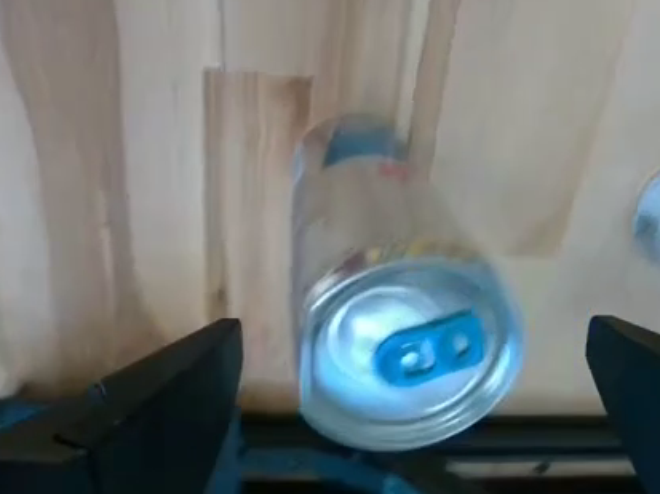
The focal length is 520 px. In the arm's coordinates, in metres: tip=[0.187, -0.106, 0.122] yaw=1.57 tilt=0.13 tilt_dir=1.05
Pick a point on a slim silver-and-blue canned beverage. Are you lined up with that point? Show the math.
Slim silver-and-blue canned beverage: pixel (406, 317)
Spot straight below the gripper: (418, 335)
Gap right in the image ≈ -0.002 m
Gap up in the image ≈ 0.003 m
Image right, in the arm's axes = (cos(yaw), sin(yaw)) = (cos(1.57), sin(1.57)) = (0.001, 1.000)
Image up, in the arm's axes = (-sin(yaw), cos(yaw)) = (-1.000, 0.001)
Move = gap right · image right + gap up · image up = -0.002 · (0.001, 1.000) + 0.003 · (-1.000, 0.001) = (-0.003, -0.002) m
Goal = tip + move = (0.187, -0.106) + (-0.003, -0.002) = (0.184, -0.108) m
Length of the move = √((-0.003)² + (-0.002)²) = 0.004 m
Lined up (within 0.02 m)? 0.004 < 0.02, so yes
